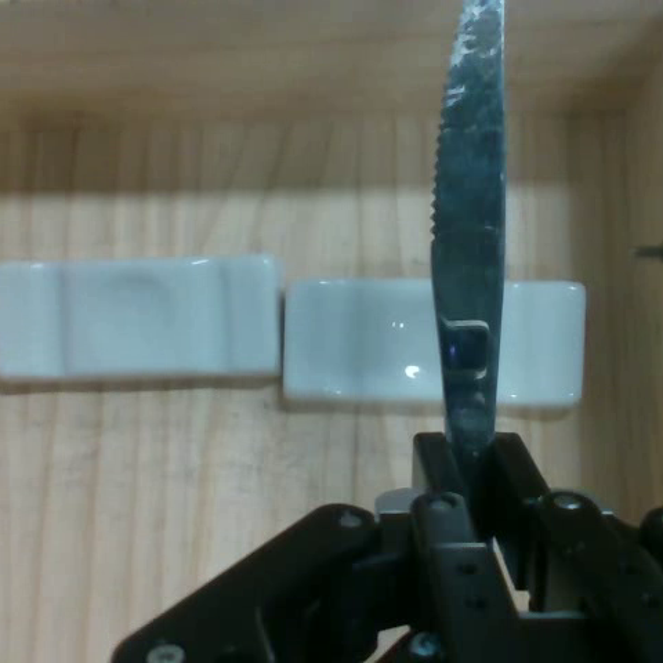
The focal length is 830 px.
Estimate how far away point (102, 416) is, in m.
0.32
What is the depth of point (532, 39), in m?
0.28
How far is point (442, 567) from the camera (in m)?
0.11
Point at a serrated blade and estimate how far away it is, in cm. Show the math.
Pixel: (471, 236)
Opposite edges: (431, 252), (504, 253)
Span in pixels = sqrt((504 - 431)^2 + (253 - 252)^2) = 73 px
Real span ≈ 1.5 cm
Depth = focal length * real span / span in pixels = 830 * 1.5 / 73 = 17.1 cm
